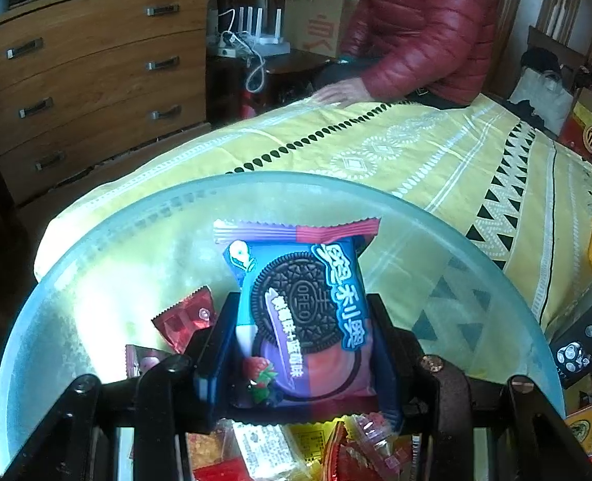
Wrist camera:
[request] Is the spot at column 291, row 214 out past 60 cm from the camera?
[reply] No
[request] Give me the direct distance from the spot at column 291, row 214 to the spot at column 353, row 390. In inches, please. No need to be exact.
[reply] 6 in
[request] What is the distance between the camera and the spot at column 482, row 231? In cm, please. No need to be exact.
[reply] 42 cm
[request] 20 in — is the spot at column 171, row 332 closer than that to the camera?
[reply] Yes
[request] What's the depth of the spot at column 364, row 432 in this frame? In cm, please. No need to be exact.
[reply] 18 cm
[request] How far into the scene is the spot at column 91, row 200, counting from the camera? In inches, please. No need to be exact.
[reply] 14 in
